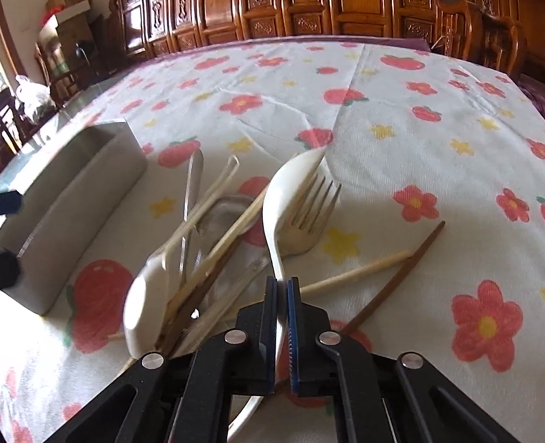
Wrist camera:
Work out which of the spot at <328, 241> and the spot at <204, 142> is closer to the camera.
spot at <328, 241>
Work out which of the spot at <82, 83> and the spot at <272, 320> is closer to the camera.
spot at <272, 320>
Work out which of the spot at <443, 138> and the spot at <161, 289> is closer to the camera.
spot at <161, 289>
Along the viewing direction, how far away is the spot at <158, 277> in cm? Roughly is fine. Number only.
13
